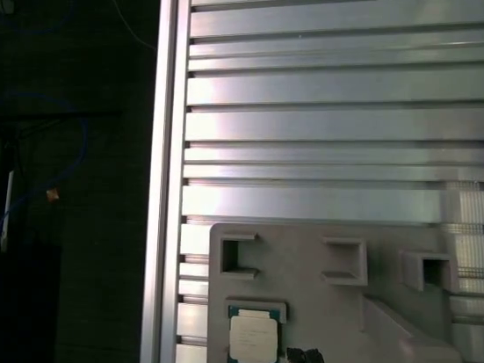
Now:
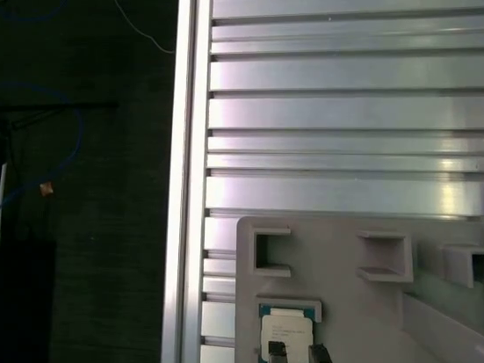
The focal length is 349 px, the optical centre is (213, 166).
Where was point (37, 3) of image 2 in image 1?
[44, 16]
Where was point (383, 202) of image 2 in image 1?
[349, 210]
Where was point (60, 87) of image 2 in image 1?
[65, 96]
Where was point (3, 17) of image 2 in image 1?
[13, 29]
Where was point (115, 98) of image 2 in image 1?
[118, 106]
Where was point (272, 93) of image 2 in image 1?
[245, 107]
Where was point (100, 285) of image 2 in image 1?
[103, 289]
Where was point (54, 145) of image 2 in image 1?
[59, 152]
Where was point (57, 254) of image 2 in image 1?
[62, 258]
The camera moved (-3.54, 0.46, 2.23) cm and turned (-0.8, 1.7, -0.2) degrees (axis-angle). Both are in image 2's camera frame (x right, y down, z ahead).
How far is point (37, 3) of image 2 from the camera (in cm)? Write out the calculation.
Same point in image 1: (44, 16)
Lens distortion: small
Without the rotation = (44, 16) rotated by (0.8, -1.7, 0.2) degrees = (30, 7)
Disparity in x = 30 - 37 = -7 px, too small to triangulate
Depth by eye ≈ 124.5 cm
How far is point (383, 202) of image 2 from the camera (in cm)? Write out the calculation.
Same point in image 1: (349, 210)
Lens distortion: small
Without the rotation = (349, 210) rotated by (0.8, -1.7, 0.2) degrees = (337, 205)
Disparity in x = 337 - 383 = -46 px
Pixels from centre = 337 - 213 = 124 px
Depth = (focal length × move right - pixels from centre × move ahead) / disparity = (349 × (-3.54) - 124 × 2.23) / (-46) = (-1235.46 - 276.52) / (-46) = -1511.98 / (-46) = 32.9 cm
